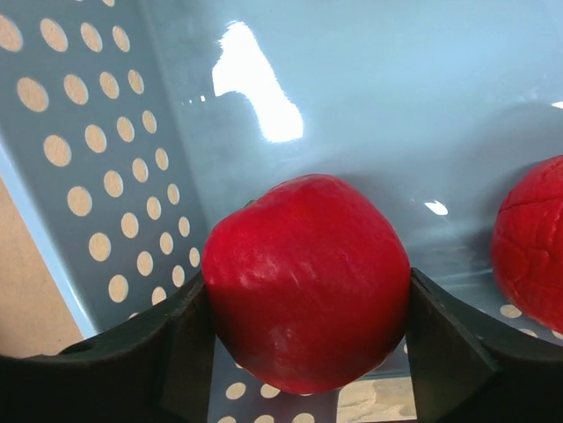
Tell me: point (x=197, y=305) or point (x=376, y=107), which is nearer the camera? Reply in plain English.
Between point (x=197, y=305) and point (x=376, y=107), the lens is nearest to point (x=197, y=305).

Tell me: point (x=17, y=289) or point (x=294, y=169), which is nearer the camera? Reply in plain English.
Between point (x=17, y=289) and point (x=294, y=169), the lens is nearest to point (x=294, y=169).

Tell me: point (x=2, y=281) or point (x=338, y=127), which is nearer the camera? Reply in plain English.
Between point (x=2, y=281) and point (x=338, y=127), the lens is nearest to point (x=338, y=127).

Could you check if point (x=467, y=162) is closer to the camera than 10 centimetres? Yes or no?
no

